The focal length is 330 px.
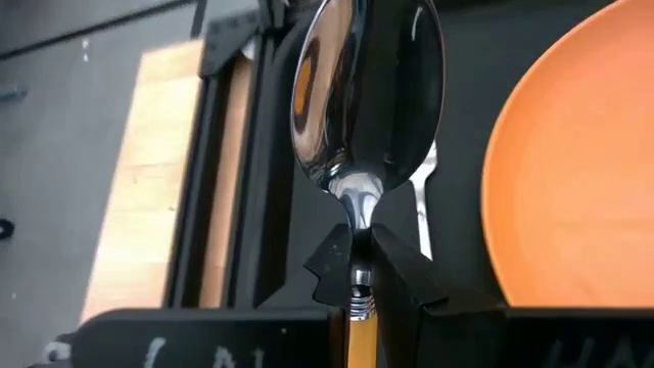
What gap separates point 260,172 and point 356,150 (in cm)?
18.4

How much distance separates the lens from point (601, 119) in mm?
199

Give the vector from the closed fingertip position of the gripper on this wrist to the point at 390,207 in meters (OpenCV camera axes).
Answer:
(0.035, -0.005, 0.134)

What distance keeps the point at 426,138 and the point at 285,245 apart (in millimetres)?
172

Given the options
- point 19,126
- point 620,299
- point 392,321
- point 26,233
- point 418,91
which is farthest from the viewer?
point 19,126

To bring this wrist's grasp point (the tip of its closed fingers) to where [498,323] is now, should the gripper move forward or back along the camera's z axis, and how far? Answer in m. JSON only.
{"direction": "back", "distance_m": 0.074}

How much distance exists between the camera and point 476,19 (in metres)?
0.255

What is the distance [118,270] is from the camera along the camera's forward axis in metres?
0.334

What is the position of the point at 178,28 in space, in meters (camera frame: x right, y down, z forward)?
(-0.825, -0.868, 1.787)

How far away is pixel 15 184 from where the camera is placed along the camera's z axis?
1.988m

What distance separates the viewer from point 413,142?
10.3 cm

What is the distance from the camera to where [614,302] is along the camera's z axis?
0.580ft

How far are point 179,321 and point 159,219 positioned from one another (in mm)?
326

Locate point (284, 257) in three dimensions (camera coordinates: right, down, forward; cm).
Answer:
(-3.4, 5.2, 25.0)

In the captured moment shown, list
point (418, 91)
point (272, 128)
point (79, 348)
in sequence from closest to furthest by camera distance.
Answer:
point (79, 348) < point (418, 91) < point (272, 128)

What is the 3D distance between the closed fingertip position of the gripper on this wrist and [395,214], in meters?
0.137

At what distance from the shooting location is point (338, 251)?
0.083 m

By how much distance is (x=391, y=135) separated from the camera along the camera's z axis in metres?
0.102

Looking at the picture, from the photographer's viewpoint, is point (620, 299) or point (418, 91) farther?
point (620, 299)

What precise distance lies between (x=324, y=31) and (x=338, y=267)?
0.065m

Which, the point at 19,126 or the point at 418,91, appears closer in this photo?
the point at 418,91

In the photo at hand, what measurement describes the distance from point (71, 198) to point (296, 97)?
7.089 feet

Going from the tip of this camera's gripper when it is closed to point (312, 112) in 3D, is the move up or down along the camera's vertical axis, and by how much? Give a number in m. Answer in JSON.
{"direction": "up", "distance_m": 0.042}

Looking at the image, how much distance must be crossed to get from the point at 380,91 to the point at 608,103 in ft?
0.609

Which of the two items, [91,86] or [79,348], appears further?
[91,86]

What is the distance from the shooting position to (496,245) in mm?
184

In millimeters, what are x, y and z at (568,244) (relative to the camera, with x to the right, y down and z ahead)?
(136, 33, 187)
